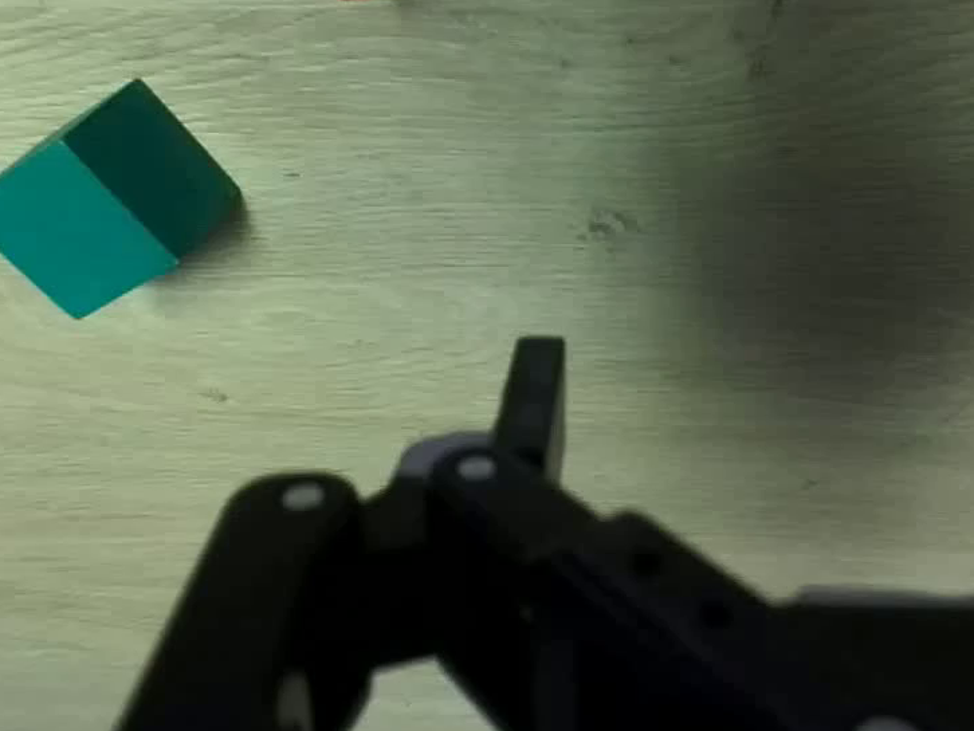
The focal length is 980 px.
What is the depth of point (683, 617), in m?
0.088
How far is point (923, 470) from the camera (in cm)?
40.7
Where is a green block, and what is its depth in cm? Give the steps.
Pixel: (117, 193)
Edge pixels: (24, 274), (186, 130)
Size in pixels = √((186 - 24)² + (274 - 130)²) = 217 px
True size ≈ 6.9 cm
Depth = focal length · true size / size in pixels = 980 · 6.9 / 217 = 31.2 cm
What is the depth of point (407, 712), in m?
0.526
